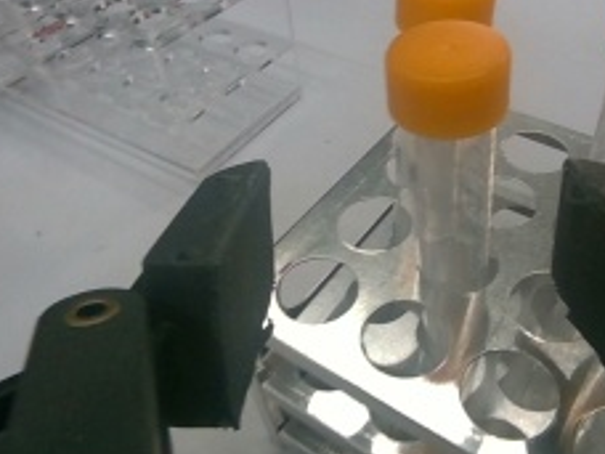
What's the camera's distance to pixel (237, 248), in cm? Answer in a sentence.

The distance between the camera and pixel (237, 248) comes out to 8.3 cm.

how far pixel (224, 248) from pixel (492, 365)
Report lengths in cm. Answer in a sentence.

distance from pixel (224, 248) to pixel (492, 365) is roughly 6.5 cm

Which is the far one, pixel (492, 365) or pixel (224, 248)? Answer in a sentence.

Between pixel (492, 365) and pixel (224, 248), the greater distance from the camera belongs to pixel (492, 365).

